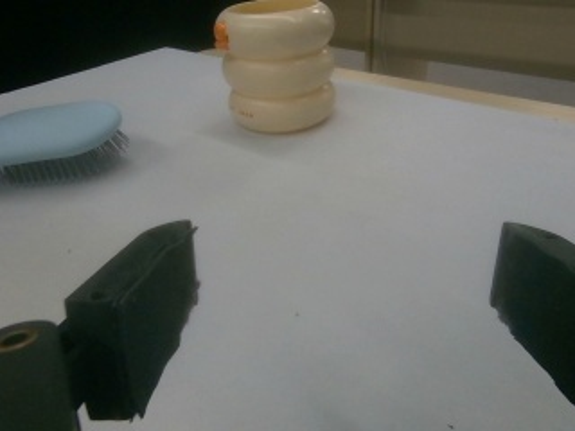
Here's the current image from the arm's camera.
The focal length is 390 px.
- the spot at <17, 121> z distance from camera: 33 cm
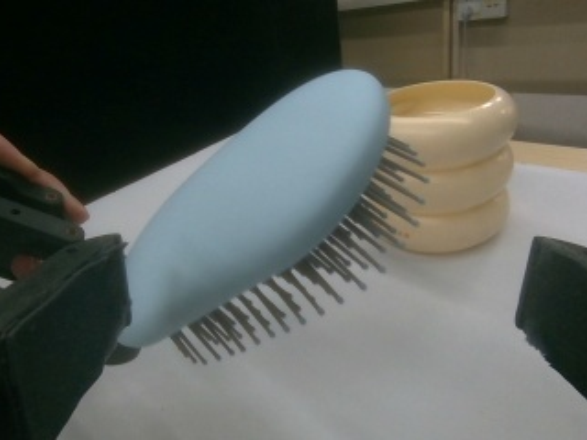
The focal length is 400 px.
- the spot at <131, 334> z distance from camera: 12 cm
